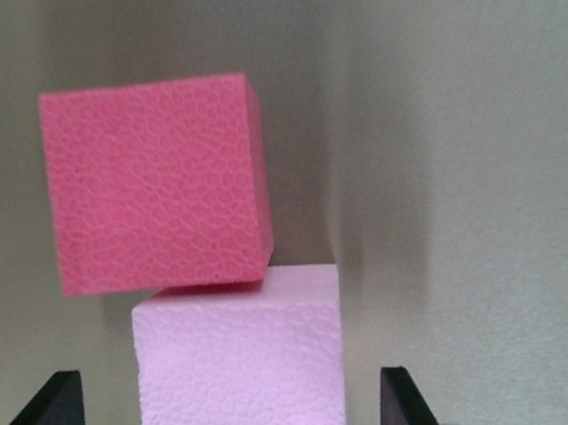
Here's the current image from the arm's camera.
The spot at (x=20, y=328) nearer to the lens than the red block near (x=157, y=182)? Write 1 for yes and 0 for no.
0

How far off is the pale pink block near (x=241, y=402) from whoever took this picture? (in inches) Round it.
That's 6 in.

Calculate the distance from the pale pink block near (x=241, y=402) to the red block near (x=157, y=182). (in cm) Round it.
About 7 cm apart.

